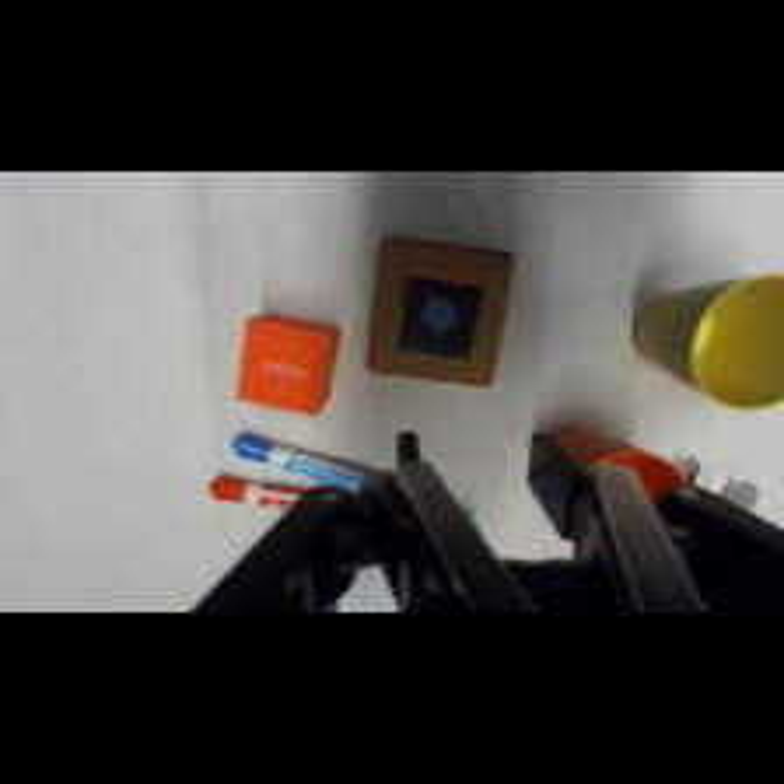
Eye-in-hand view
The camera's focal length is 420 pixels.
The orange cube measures 5.7 cm across.
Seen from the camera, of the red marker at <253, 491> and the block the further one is the red marker.
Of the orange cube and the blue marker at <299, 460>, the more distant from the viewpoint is the blue marker.
